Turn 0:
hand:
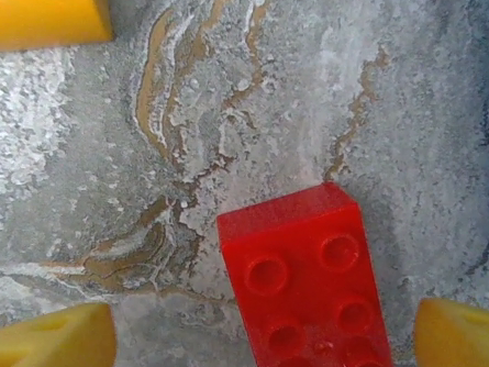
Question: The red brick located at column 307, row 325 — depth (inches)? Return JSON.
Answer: {"result_in": 3.9}

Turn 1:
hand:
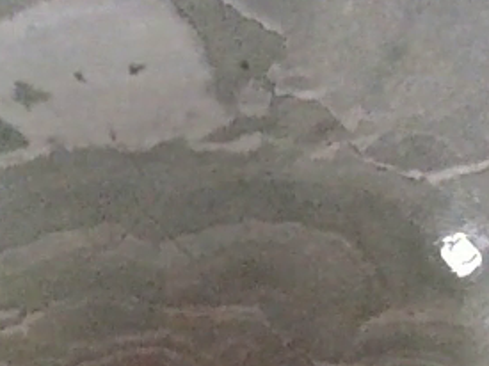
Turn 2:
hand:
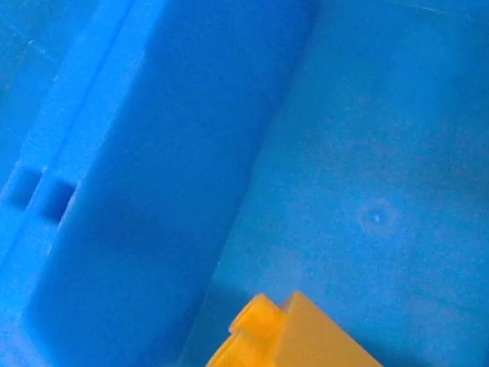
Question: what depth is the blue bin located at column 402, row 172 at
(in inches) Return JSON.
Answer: {"result_in": 8.7}

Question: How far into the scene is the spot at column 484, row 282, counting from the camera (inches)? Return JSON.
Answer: {"result_in": 7.8}

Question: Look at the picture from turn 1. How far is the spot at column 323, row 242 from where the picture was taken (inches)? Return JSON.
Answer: {"result_in": 3.5}

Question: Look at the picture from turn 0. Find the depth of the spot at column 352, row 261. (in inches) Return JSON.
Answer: {"result_in": 3.7}

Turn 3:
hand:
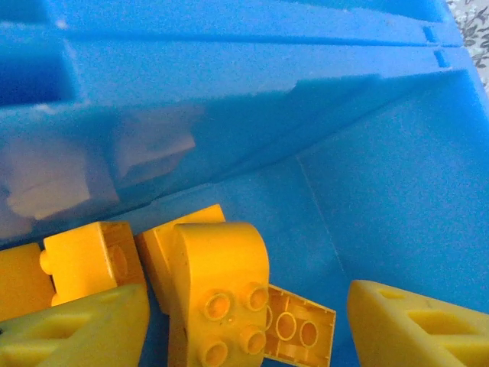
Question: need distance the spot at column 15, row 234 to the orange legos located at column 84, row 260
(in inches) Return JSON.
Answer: {"result_in": 0.8}

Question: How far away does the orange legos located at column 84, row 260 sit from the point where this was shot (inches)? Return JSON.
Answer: {"result_in": 3.8}

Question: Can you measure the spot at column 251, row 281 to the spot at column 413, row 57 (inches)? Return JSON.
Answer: {"result_in": 3.7}

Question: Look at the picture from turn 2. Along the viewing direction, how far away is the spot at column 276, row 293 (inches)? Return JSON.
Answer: {"result_in": 8.7}

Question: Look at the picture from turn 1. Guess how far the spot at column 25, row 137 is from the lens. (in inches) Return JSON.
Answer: {"result_in": 3.3}

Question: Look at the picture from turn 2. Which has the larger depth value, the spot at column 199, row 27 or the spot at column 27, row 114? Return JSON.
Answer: {"result": "spot at column 27, row 114"}

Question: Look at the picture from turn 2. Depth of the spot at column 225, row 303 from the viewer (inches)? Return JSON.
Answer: {"result_in": 8.8}

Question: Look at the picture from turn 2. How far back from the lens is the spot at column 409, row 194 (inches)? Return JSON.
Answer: {"result_in": 8.6}

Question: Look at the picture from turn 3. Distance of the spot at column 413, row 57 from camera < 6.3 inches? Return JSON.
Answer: {"result": true}

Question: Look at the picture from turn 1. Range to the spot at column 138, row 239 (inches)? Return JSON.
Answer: {"result_in": 3.5}

